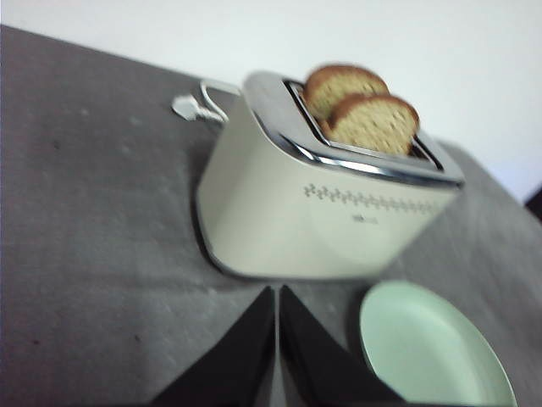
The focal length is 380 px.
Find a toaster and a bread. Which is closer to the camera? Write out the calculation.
Toaster: at (294, 203), depth ≈ 33.9 cm
Bread: at (332, 82), depth ≈ 38.5 cm
Compare the depths: 33.9 < 38.5
Closer: toaster
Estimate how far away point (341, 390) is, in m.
0.069
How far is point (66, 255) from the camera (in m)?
0.355
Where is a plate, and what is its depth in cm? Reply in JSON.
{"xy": [424, 349], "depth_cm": 46.8}
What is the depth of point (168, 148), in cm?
54.1
